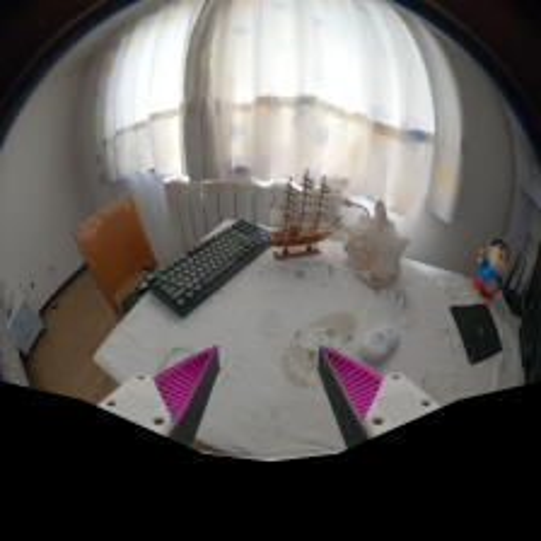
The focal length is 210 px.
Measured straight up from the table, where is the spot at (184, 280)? ~4.0 centimeters
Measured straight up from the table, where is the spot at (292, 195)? ~17.9 centimeters
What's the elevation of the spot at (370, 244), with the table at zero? ~8.8 centimeters
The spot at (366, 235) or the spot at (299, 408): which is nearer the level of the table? the spot at (299, 408)
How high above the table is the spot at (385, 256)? ~7.8 centimeters
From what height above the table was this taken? ~33.5 centimeters
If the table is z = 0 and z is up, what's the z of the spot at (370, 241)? ~9.2 centimeters
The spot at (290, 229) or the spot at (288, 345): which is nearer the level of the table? the spot at (288, 345)
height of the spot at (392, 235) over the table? ~12.7 centimeters
